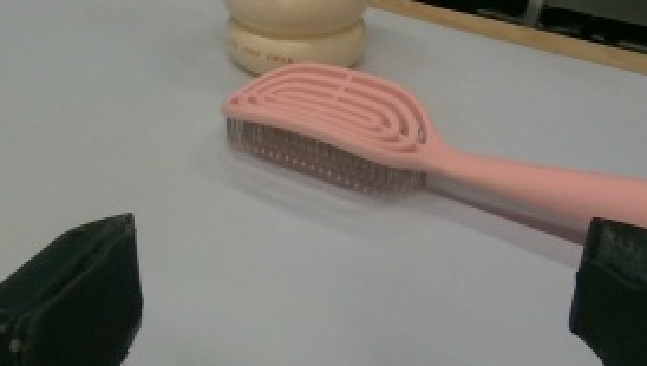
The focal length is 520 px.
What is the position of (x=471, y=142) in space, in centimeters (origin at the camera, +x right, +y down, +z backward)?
(8.7, -2.3, -31.1)

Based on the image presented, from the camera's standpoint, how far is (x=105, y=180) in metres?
0.27

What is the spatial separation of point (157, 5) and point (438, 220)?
1.141 ft

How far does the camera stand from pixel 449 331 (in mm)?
202

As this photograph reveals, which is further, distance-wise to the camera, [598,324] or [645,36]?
[645,36]

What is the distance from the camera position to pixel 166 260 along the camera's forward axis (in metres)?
0.23

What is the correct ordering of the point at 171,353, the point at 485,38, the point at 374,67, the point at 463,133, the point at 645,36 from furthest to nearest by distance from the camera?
1. the point at 645,36
2. the point at 485,38
3. the point at 374,67
4. the point at 463,133
5. the point at 171,353

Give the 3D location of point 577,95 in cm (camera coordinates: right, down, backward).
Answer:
(17.4, -6.0, -36.3)

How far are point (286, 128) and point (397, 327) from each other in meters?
0.11

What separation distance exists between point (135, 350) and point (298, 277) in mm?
72

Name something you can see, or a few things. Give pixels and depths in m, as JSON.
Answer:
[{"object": "cup", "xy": [298, 3], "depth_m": 0.324}, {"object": "hairbrush", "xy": [360, 145], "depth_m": 0.247}]

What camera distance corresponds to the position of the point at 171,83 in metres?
0.35

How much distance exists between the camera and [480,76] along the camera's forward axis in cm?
38.0

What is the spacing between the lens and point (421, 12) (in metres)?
0.53

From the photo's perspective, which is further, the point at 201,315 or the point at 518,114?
the point at 518,114

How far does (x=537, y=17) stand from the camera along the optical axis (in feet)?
5.36

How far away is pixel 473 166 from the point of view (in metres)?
0.25

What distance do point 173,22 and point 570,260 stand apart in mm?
360
